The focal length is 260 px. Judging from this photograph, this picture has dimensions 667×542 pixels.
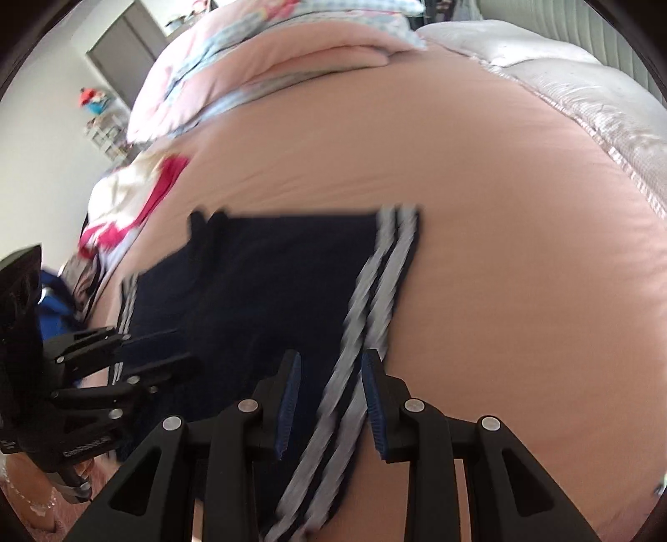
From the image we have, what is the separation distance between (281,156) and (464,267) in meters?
0.291

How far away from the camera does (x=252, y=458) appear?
0.062 meters

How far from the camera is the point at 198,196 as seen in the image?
0.372 m

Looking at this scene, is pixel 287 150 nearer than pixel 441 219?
No

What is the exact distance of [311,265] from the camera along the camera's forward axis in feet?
0.697

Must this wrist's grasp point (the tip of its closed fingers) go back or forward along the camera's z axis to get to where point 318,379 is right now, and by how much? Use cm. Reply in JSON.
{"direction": "forward", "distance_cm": 3.7}

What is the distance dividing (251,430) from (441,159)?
279 mm

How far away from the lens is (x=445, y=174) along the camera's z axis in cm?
21.8

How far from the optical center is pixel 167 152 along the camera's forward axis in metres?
0.479

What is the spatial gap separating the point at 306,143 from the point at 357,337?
0.292m

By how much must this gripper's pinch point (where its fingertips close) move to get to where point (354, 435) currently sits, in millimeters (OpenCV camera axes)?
(14, 57, 13)

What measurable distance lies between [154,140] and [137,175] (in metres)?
0.349

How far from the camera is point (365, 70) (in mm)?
451

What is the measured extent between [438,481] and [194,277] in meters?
0.285

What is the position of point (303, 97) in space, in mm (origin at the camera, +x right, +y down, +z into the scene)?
(-61, -415, 451)

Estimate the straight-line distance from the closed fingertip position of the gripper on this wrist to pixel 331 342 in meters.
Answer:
0.047

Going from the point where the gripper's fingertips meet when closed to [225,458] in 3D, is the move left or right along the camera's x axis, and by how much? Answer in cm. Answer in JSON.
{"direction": "left", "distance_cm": 2.9}

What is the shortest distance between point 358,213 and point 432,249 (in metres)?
0.076

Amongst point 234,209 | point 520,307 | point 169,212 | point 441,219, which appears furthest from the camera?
point 169,212

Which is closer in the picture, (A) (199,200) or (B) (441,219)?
(B) (441,219)

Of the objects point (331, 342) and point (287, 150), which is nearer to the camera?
point (331, 342)

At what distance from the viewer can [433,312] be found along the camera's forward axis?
164mm

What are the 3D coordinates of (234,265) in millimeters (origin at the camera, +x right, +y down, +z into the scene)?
(-95, -21, 241)

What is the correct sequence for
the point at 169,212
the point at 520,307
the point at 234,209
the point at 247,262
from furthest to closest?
the point at 169,212 → the point at 234,209 → the point at 247,262 → the point at 520,307

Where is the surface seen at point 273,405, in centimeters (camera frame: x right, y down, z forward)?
(-2.0, 4.0, 7.9)

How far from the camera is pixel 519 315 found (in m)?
0.140

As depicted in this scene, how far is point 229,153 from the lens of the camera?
42.0 centimetres
